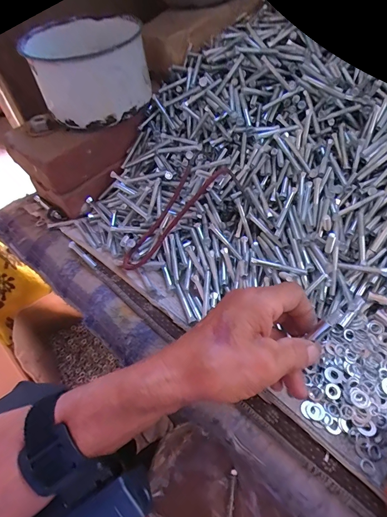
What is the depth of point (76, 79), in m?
0.357
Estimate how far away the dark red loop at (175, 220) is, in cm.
37.5
